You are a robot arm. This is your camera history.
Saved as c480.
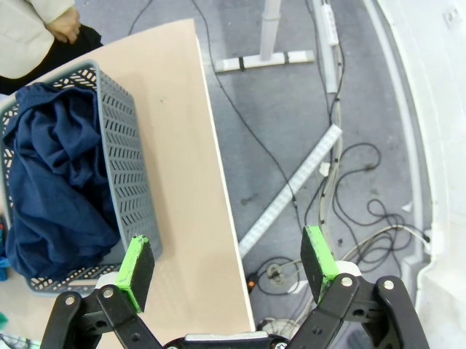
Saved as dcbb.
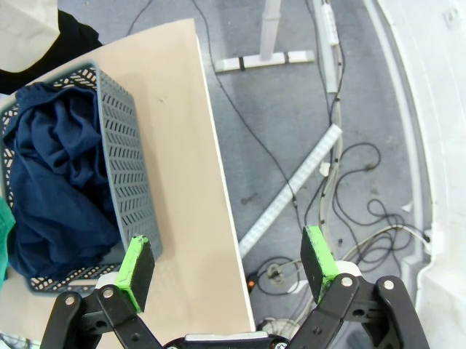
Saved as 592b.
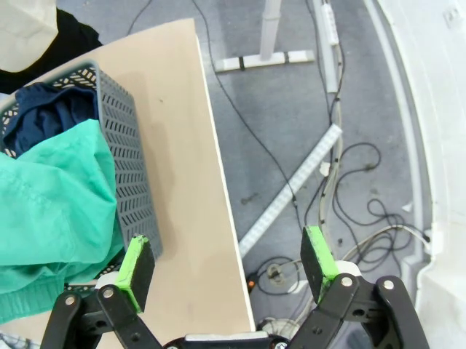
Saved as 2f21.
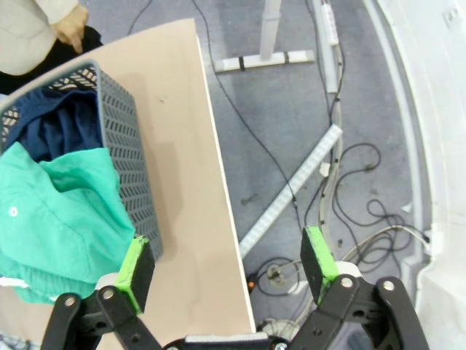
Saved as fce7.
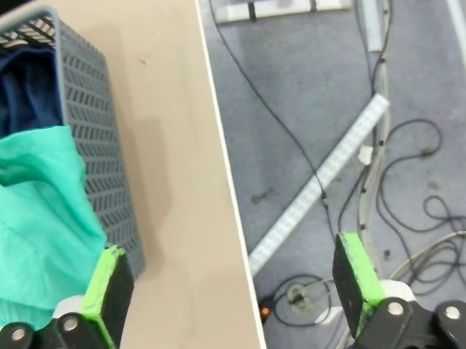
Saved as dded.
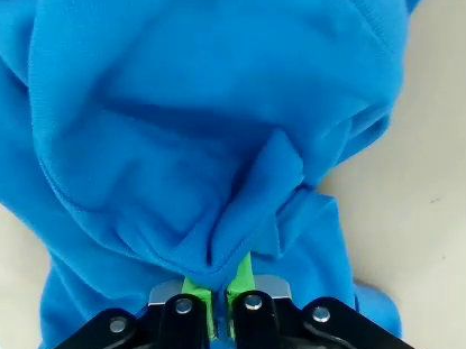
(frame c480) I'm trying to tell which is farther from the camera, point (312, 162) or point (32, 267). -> The more distant is point (312, 162).
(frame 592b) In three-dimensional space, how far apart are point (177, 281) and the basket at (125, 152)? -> That's roughly 22.1 cm.
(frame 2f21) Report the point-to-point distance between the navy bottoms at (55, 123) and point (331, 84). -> Just about 127.1 cm.
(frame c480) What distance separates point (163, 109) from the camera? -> The depth is 39.8 cm.
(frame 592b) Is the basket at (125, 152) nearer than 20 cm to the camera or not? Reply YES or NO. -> NO
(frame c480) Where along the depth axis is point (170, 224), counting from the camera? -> It's 40.4 cm away.
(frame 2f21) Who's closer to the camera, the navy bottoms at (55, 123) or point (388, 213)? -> The navy bottoms at (55, 123) is nearer.
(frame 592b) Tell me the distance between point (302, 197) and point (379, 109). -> Just about 63.4 cm.
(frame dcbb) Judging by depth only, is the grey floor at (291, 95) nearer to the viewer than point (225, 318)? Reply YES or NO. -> NO
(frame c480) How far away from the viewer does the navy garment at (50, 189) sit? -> Roughly 25.3 cm.
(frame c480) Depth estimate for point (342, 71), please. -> It's about 122.7 cm away.
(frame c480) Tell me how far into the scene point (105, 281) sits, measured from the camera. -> About 10.1 cm.
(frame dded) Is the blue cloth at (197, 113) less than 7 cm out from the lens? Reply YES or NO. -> NO
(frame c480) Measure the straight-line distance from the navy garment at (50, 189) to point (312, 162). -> It's about 114.3 cm.
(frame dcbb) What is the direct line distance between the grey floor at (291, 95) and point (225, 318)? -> About 110.6 cm apart.
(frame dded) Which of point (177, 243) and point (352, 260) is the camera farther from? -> Point (352, 260) is more distant.
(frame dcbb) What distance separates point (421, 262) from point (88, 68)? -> Around 166.6 cm, point to point.
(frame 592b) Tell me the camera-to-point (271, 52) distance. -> 111.3 cm, roughly.
